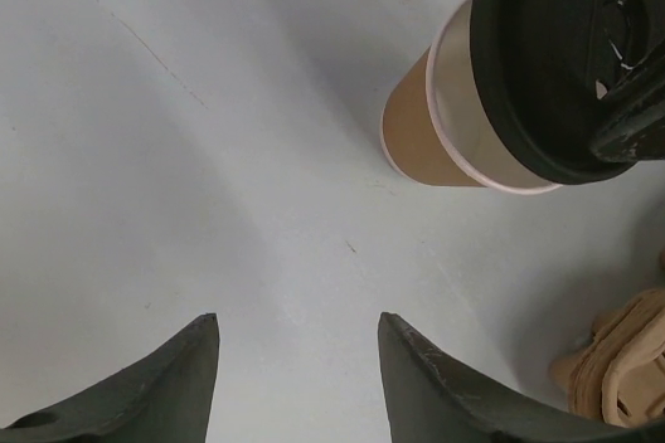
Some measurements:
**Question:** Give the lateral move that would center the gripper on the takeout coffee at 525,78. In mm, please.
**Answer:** Right 70 mm

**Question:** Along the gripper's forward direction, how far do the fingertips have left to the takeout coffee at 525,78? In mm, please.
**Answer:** ~60 mm

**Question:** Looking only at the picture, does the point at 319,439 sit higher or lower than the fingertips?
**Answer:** Lower

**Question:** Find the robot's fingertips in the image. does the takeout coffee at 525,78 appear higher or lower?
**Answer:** Higher

